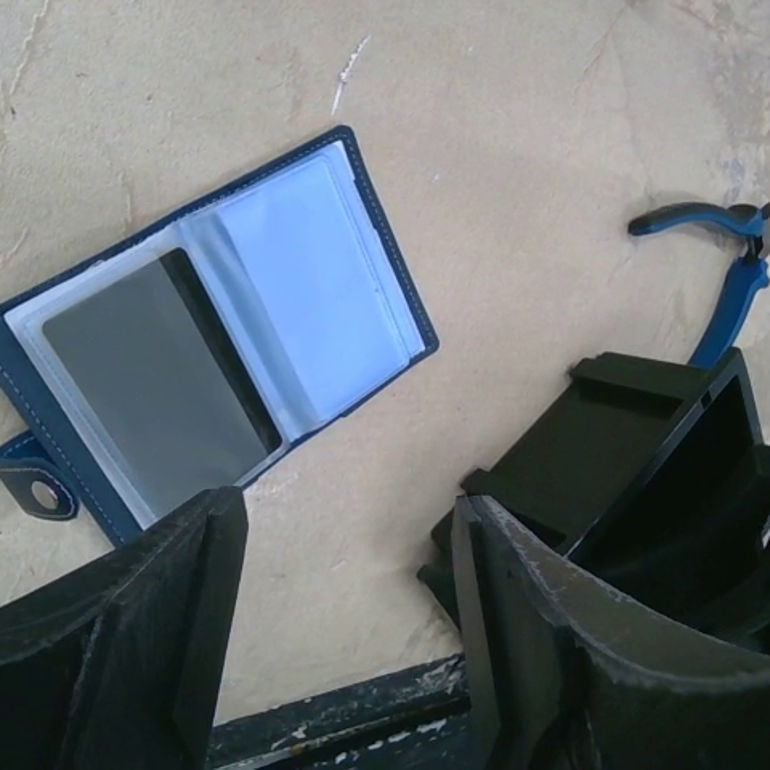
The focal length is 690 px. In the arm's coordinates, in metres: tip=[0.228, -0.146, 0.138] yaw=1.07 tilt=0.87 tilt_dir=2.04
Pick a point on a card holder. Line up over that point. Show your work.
Card holder: pixel (210, 340)
Going straight down, the gripper lands at: (175, 413)
Gap right in the image ~ 0.014 m
Gap up in the image ~ 0.025 m
Image right, in the arm's axes = (cos(yaw), sin(yaw)) = (cos(1.07), sin(1.07)) = (0.480, 0.877)
Image up, in the arm's axes = (-sin(yaw), cos(yaw)) = (-0.877, 0.480)
Move = gap right * image right + gap up * image up = 0.014 * (0.480, 0.877) + 0.025 * (-0.877, 0.480) = (-0.015, 0.024) m
Goal = tip + move = (0.228, -0.146) + (-0.015, 0.024) = (0.213, -0.122) m
Distance to move = sqrt((-0.015)**2 + 0.024**2) = 0.028 m
Already lined up (within 0.02 m)? 0.028 >= 0.02, so no
